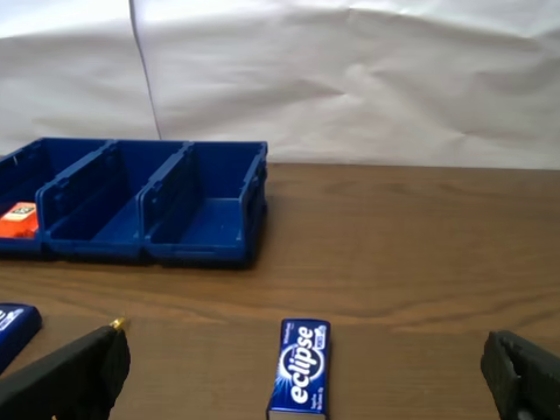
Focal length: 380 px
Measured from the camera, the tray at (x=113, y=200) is 487 mm away.
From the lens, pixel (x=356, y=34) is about 504 mm away.
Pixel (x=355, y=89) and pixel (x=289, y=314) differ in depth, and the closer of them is pixel (x=289, y=314).
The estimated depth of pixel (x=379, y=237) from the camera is 435 mm.
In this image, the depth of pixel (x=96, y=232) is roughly 451 mm.
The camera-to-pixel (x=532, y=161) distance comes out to 570 mm.
